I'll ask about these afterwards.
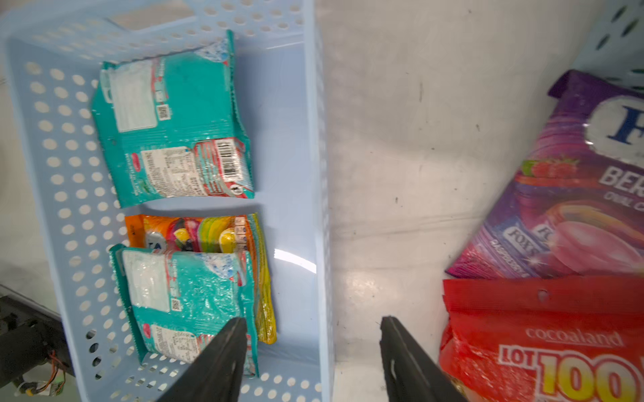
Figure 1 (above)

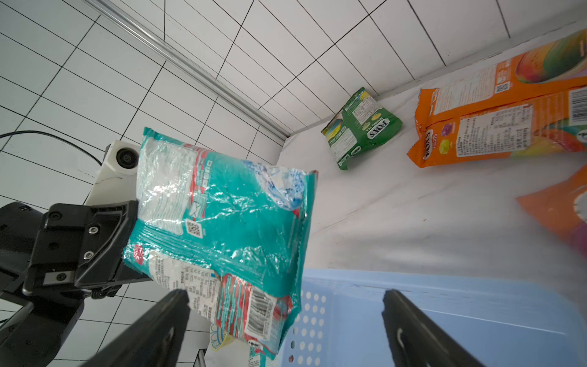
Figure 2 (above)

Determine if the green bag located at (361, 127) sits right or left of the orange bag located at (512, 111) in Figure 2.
left
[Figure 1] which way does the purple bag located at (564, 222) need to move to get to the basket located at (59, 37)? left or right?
left
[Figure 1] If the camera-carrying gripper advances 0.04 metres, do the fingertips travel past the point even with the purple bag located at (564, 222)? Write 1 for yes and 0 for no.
0
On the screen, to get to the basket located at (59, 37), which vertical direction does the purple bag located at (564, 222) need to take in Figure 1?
up
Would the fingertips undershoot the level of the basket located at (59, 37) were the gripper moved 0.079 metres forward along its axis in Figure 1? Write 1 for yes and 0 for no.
1
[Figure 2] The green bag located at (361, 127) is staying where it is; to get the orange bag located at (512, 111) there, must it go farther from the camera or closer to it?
farther
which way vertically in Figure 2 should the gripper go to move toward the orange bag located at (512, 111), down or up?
up
